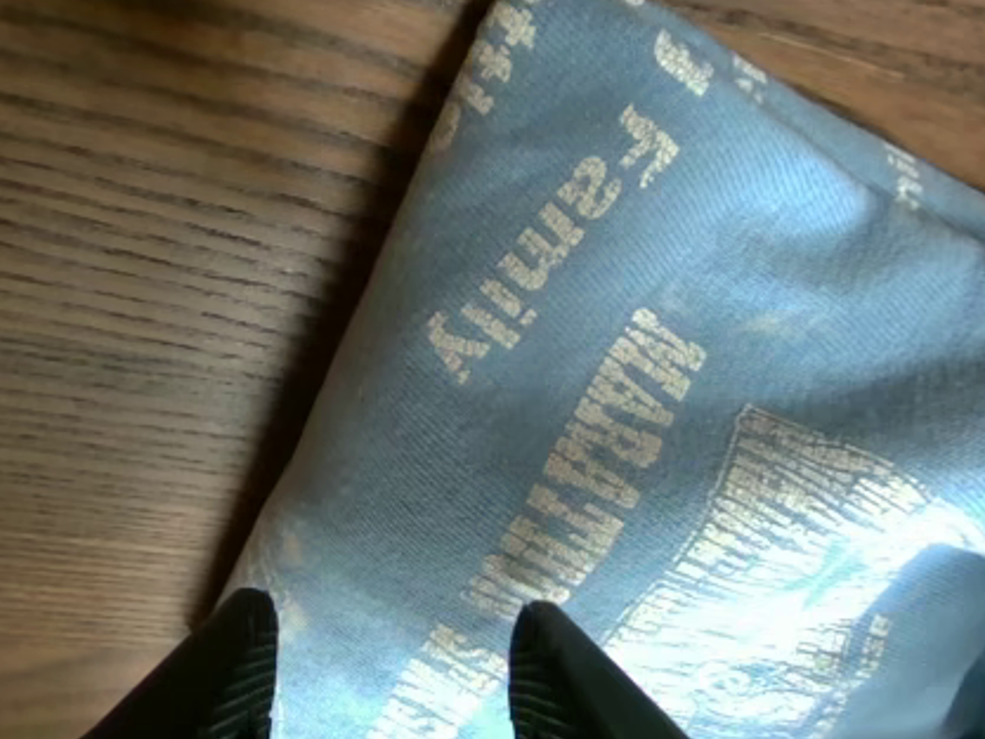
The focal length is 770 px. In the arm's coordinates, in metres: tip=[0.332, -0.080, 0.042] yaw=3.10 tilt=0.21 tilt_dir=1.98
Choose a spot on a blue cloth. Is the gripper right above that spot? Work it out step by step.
Blue cloth: at (735, 407)
Where the gripper would land: (379, 495)
Error right in the image ≈ 0.053 m
Error up in the image ≈ 0.012 m
Image right, in the arm's axes = (cos(yaw), sin(yaw)) = (cos(3.10), sin(3.10)) = (-0.999, 0.042)
Image up, in the arm's axes = (-sin(yaw), cos(yaw)) = (-0.042, -0.999)
Move = error right × image right + error up × image up = 0.053 × (-0.999, 0.042) + 0.012 × (-0.042, -0.999) = (-0.053, -0.010) m
New position = tip + move = (0.332, -0.080) + (-0.053, -0.010) = (0.279, -0.090) m
Distance to move = √((-0.053)² + (-0.010)²) = 0.054 m
Lined up (within 0.02 m)? 0.054 ≥ 0.02, so no
